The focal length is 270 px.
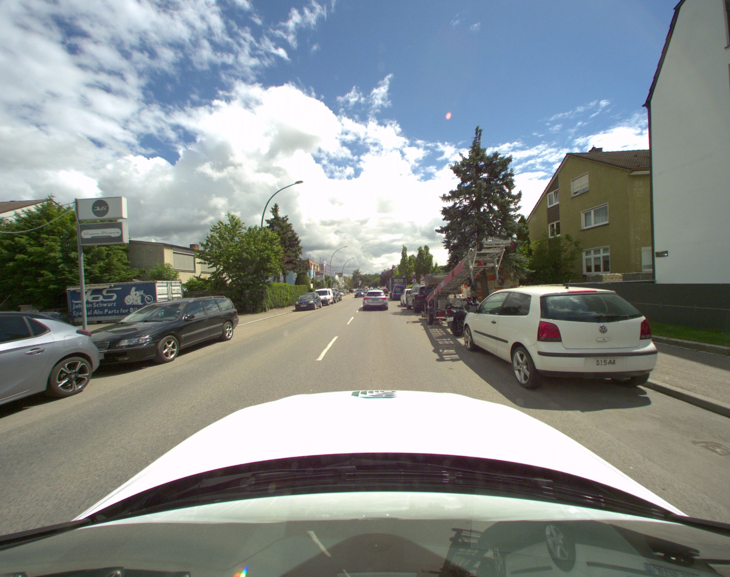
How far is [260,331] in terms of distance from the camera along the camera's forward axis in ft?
35.5

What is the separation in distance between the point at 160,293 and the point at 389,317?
15770 millimetres

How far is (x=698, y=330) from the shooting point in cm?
613

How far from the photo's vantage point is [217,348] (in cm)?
774

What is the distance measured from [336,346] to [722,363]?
711 centimetres

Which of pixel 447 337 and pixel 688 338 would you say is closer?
pixel 688 338

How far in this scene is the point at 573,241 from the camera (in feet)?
60.8

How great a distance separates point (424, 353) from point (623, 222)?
18.7m

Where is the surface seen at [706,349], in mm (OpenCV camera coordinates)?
(6309, 1154, 5121)

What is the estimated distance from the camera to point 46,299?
19.8m

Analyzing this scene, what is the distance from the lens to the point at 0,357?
3609 millimetres

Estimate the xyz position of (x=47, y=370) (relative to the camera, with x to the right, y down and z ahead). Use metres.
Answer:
(-4.82, 1.24, 4.09)

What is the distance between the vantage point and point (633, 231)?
54.0 feet

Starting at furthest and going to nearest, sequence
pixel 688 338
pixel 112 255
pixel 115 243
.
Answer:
pixel 112 255 → pixel 115 243 → pixel 688 338

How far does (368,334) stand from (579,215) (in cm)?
2060

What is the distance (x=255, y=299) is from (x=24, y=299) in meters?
15.9

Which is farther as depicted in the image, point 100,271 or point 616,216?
point 100,271

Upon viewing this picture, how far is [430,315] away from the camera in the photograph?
11164mm

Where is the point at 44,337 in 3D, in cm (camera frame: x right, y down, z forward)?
(-487, 74, 408)

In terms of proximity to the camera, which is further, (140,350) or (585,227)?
(585,227)

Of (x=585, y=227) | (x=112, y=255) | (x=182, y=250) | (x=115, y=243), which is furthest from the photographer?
(x=182, y=250)

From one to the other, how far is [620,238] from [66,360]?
24.6 meters

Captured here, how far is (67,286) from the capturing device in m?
18.9
